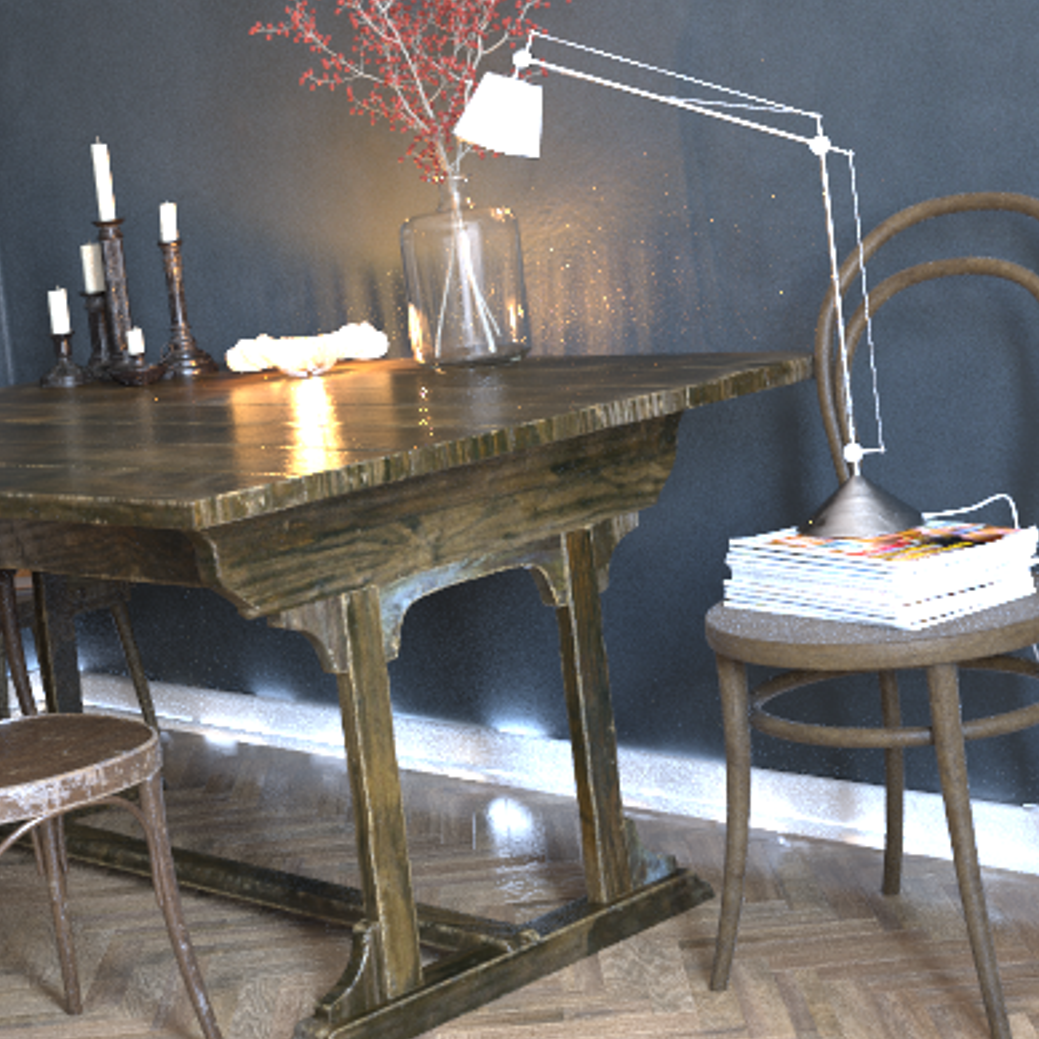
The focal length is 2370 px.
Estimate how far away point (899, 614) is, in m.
2.88
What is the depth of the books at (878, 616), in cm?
289.0
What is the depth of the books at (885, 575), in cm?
288.1
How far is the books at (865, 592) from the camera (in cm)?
289.1
